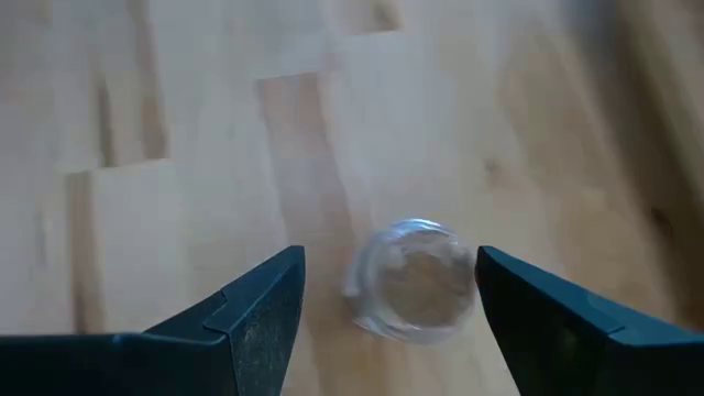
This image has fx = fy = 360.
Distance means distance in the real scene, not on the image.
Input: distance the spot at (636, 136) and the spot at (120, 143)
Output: 0.279 metres.
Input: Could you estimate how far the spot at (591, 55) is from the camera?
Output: 0.223 metres.
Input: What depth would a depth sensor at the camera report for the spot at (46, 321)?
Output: 0.138 metres.
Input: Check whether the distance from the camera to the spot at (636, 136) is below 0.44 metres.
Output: Yep.
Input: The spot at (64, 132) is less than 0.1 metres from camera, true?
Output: Nope.
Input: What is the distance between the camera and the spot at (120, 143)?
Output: 0.161 metres.
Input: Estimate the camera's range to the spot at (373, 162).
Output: 0.179 metres.
